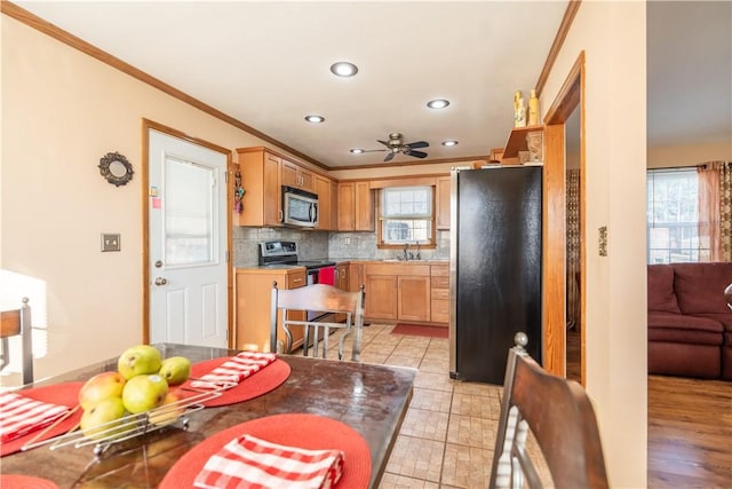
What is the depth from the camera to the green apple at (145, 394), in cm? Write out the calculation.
Edge pixels: (122, 392), (168, 392)
True size across the line of sight ≈ 9.2 cm
Apparent size = 168 - 122 = 46 px
Focal length ≈ 340 px
Distance = focal length * true size / apparent size = 340 * 9.2 / 46 = 68.0 cm
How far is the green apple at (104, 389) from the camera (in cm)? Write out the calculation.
Edge pixels: (78, 400), (125, 380)
True size across the line of sight ≈ 10.2 cm
Apparent size = sqrt((125 - 78)^2 + (400 - 380)^2) = 51 px
Distance = focal length * true size / apparent size = 340 * 10.2 / 51 = 68.0 cm
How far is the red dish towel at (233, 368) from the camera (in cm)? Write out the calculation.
Edge pixels: (190, 385), (276, 356)
True size across the line of sight ≈ 28.4 cm
Apparent size = sqrt((276 - 190)^2 + (385 - 356)^2) = 91 px
Distance = focal length * true size / apparent size = 340 * 28.4 / 91 = 106.1 cm
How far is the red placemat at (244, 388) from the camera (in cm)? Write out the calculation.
Edge pixels: (178, 388), (291, 372)
True size across the line of sight ≈ 33.8 cm
Apparent size = sqrt((291 - 178)^2 + (388 - 372)^2) = 114 px
Distance = focal length * true size / apparent size = 340 * 33.8 / 114 = 100.8 cm
